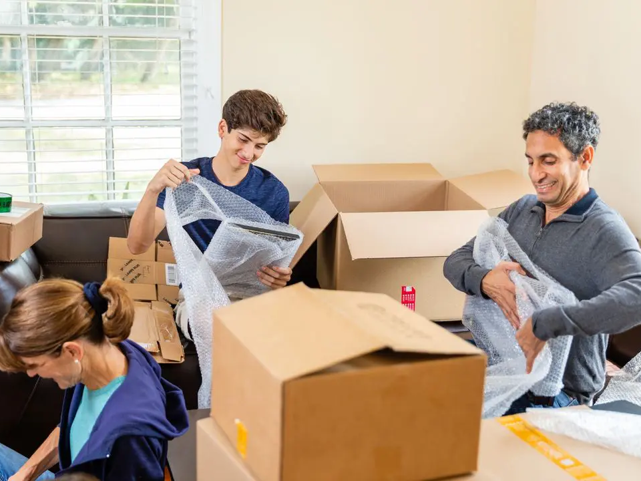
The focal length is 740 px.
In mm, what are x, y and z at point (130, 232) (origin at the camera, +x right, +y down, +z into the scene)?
(-649, -26, 2520)

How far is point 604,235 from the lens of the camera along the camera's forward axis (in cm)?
181

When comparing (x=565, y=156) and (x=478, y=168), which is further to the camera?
(x=478, y=168)

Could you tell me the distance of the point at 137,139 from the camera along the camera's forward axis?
127 inches

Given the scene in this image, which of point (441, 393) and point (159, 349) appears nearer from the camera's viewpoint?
point (441, 393)

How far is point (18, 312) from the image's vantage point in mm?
1529

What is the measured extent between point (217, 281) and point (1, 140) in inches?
57.6

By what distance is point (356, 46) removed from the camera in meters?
3.28

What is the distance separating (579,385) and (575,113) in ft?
2.30

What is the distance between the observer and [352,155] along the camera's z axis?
339cm

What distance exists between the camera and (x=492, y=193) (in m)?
2.92

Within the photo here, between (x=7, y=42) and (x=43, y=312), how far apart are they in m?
1.87

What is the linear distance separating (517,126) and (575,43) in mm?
511

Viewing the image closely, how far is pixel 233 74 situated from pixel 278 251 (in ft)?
3.70

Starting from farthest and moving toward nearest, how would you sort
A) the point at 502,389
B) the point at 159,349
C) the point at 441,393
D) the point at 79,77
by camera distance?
the point at 79,77 → the point at 159,349 → the point at 502,389 → the point at 441,393

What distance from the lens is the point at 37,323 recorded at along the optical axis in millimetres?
1515

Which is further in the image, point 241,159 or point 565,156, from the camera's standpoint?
point 241,159

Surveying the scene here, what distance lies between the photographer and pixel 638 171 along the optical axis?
2.84m

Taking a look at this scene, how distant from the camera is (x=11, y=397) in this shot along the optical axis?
8.02ft

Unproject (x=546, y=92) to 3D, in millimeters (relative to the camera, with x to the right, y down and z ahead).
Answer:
(1055, -691, 3421)

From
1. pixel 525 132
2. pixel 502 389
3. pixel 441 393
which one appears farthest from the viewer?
pixel 525 132

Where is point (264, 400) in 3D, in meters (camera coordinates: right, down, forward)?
(-0.07, 0.21, 0.97)

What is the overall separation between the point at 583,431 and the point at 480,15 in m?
2.44
